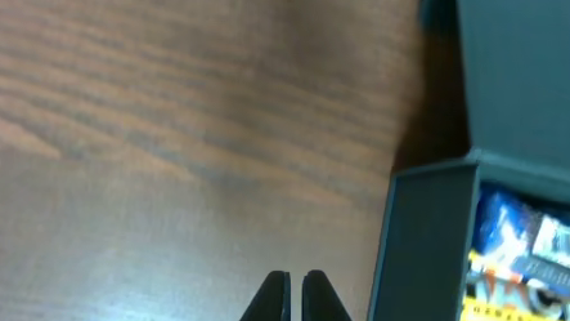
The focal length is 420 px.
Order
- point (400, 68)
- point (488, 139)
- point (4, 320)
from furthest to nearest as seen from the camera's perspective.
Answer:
point (400, 68)
point (4, 320)
point (488, 139)

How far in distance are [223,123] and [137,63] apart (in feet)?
0.189

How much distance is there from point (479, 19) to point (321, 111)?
96 millimetres

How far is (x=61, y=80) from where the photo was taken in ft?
0.734

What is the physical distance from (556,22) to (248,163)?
0.176m

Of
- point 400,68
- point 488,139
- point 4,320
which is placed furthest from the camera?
point 400,68

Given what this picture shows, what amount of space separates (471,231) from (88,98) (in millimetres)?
199

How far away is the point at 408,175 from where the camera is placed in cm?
22.6

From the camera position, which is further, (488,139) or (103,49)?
(103,49)

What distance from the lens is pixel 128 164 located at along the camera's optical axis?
0.225 metres

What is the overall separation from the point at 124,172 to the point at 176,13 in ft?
0.308

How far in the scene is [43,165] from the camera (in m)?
0.219

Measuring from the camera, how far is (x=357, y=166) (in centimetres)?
24.5

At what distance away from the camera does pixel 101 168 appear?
0.223 metres

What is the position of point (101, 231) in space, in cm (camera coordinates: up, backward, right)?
(-3.7, -22.0, -9.6)

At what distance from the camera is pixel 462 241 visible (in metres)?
0.165

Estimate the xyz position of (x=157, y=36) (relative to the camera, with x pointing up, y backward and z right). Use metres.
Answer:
(0.070, -0.234, -0.072)

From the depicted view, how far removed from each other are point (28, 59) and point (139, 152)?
0.076 meters

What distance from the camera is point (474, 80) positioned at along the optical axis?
0.588ft

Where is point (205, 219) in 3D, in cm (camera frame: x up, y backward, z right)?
(-3.2, -22.9, -4.3)

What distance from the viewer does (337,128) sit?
0.806ft
